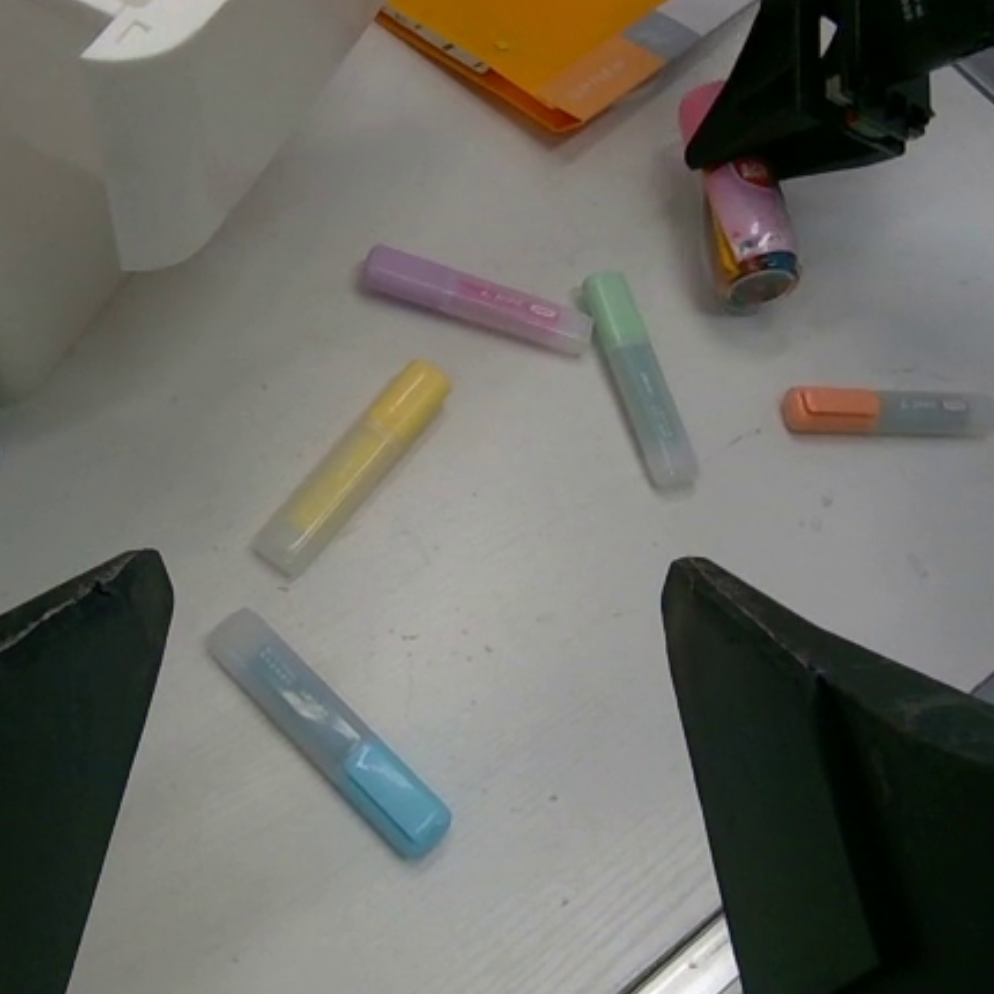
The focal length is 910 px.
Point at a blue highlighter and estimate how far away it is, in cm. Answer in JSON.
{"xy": [320, 724], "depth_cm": 35.0}
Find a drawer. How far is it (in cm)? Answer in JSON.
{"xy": [151, 47], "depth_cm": 20.4}
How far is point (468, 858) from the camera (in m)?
0.347
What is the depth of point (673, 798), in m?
0.369
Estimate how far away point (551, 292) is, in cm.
47.6
